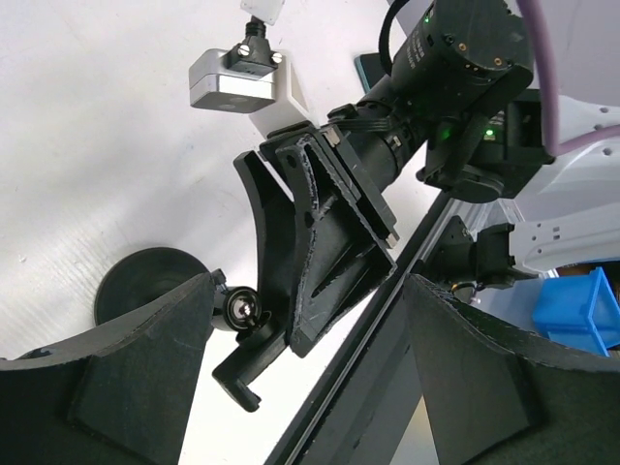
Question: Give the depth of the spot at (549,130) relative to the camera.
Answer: 24.0 centimeters.

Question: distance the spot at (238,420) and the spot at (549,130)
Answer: 37.7 centimeters.

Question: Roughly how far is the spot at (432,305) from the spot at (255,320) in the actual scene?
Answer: 12.8 centimeters.

